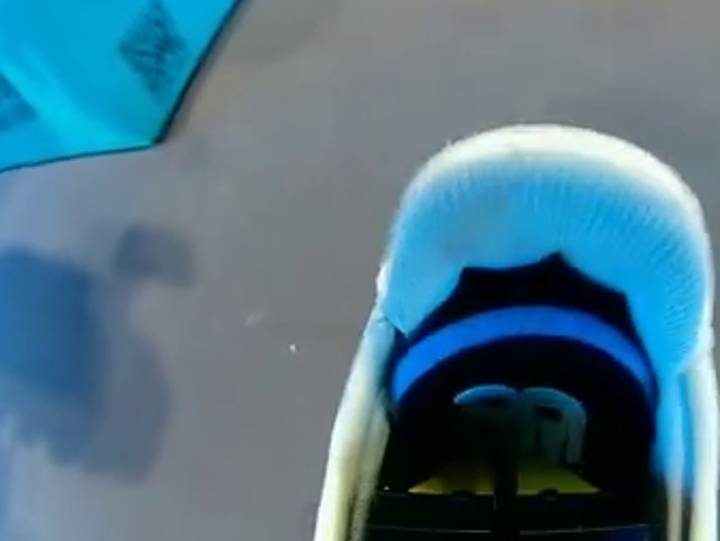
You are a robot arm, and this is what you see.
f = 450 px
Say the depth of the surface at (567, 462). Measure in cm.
8.9 centimetres
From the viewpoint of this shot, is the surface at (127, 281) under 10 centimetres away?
no
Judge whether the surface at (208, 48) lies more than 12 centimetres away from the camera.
yes
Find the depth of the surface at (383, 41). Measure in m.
0.220 metres
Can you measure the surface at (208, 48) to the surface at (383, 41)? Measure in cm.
12.1 centimetres
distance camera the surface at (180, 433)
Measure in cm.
17.7 centimetres
